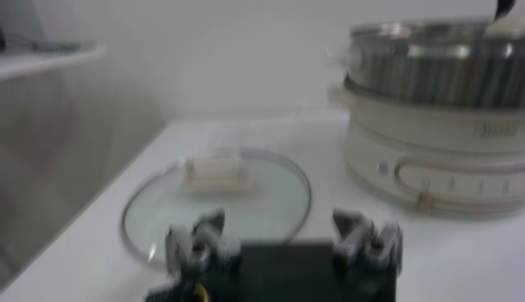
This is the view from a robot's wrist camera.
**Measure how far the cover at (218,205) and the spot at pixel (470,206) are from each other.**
approximately 33.0cm

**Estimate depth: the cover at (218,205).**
approximately 40.3cm

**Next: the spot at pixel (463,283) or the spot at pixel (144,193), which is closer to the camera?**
the spot at pixel (463,283)

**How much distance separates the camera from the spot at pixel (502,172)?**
approximately 29.9cm

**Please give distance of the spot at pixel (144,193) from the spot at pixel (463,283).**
approximately 44.1cm

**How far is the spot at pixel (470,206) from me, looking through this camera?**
approximately 32.5cm

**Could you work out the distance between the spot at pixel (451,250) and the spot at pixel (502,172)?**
approximately 10.5cm

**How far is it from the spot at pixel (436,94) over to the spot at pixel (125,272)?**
approximately 39.9cm

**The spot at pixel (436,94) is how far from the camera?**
approximately 28.8cm

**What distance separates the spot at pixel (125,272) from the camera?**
approximately 30.5cm

